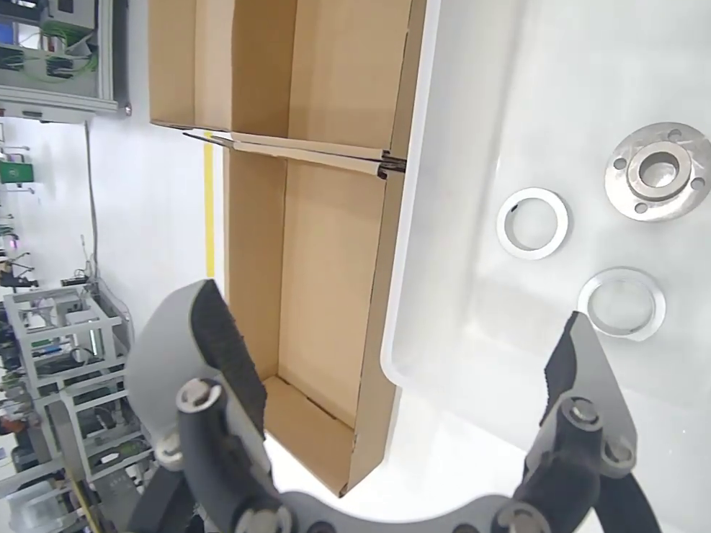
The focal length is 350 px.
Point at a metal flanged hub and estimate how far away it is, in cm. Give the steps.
Position in the image: (660, 171)
Edges: (660, 122), (660, 220)
Size in pixels = 220 − 122 = 98 px
Physical size ≈ 5.5 cm
Depth = focal length × physical size ÷ size in pixels = 350 × 5.5 ÷ 98 = 19.6 cm
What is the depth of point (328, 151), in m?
0.269
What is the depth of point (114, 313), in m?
3.406
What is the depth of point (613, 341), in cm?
23.1
